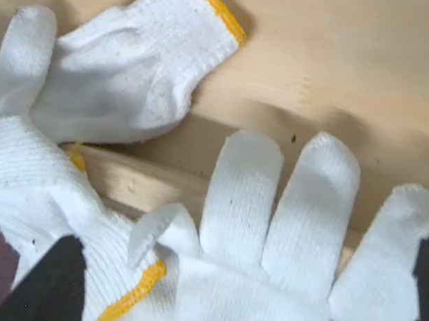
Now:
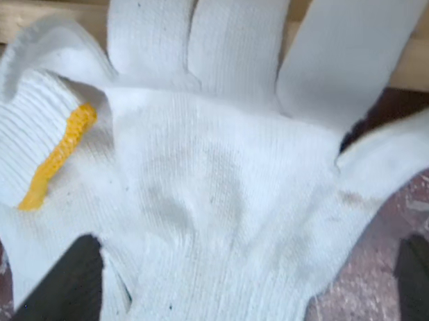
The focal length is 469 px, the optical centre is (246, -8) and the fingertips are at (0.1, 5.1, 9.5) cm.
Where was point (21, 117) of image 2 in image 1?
[105, 260]
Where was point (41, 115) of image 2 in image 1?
[122, 262]
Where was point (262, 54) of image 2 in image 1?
[322, 268]
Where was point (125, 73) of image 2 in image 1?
[209, 253]
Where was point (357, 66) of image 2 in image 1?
[396, 298]
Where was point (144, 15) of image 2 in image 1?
[234, 210]
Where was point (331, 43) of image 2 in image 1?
[377, 273]
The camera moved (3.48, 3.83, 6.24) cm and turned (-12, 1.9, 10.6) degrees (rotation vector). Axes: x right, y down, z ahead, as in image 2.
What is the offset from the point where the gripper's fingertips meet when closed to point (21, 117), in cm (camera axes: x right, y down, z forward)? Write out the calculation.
Same point in image 1: (105, 260)
Lens distortion: small
With the camera's turn undone = (105, 260) rotated by (12, -1.9, -10.6) degrees = (141, 164)
Disparity in x = 141 − 21 = 120 px
Pixels from centre = 141 − 246 = -105 px
Depth = (focal length × move right − pixels from centre × move ahead) ÷ disparity = (469 × 3.48 − (-105) × 6.24) ÷ 120 = (1632.12 − (-655.2)) ÷ 120 = 2287.32 ÷ 120 = 19.1 cm
Right of the camera ≈ -9.1 cm
Down from the camera ≈ 4.7 cm
From the fingertips = (right, down, depth) − fingertips = (-9.1, 4.7, 19.1) − (0.1, 5.1, 9.5) = (-9.2, -0.4, 9.6) cm
Between the fingers? no
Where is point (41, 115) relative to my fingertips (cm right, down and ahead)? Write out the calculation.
Same point in image 1: (122, 262)
Lens distortion: small
With the camera's turn undone = (122, 262) rotated by (12, -1.9, -10.6) degrees = (157, 163)
Disparity in x = 157 − 41 = 116 px
Pixels from centre = 157 − 246 = -89 px
Depth = (focal length × move right − pixels from centre × move ahead) ÷ disparity = (469 × 3.48 − (-89) × 6.24) ÷ 116 = (1632.12 − (-555.36)) ÷ 116 = 2187.48 ÷ 116 = 18.9 cm
Right of the camera ≈ -8.2 cm
Down from the camera ≈ 4.6 cm
From the fingertips = (right, down, depth) − fingertips = (-8.2, 4.6, 18.9) − (0.1, 5.1, 9.5) = (-8.3, -0.5, 9.4) cm
Between the fingers? no
